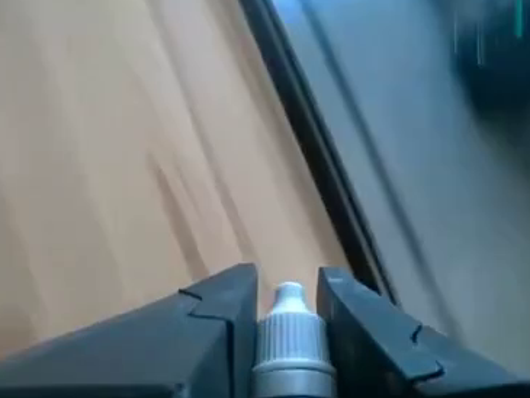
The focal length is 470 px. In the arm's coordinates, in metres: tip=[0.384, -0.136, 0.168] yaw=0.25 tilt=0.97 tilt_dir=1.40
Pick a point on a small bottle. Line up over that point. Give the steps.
Small bottle: at (294, 397)
Spot straight below the gripper: (91, 380)
Offset right in the image: about -0.012 m (measured parallel to the ground, though from here the point appears right of the landing spot)
Offset up in the image: about -0.027 m
Image right, in the arm's axes = (cos(yaw), sin(yaw)) = (cos(0.25), sin(0.25)) = (0.969, 0.247)
Image up, in the arm's axes = (-sin(yaw), cos(yaw)) = (-0.247, 0.969)
Move = offset right * image right + offset up * image up = -0.012 * (0.969, 0.247) + (-0.027) * (-0.247, 0.969) = (-0.005, -0.029) m
Target = tip + move = (0.384, -0.136) + (-0.005, -0.029) = (0.379, -0.165) m
Length of the move = sqrt((-0.005)^2 + (-0.029)^2) = 0.029 m
Lined up already (within 0.02 m)? 0.029 >= 0.02, so no
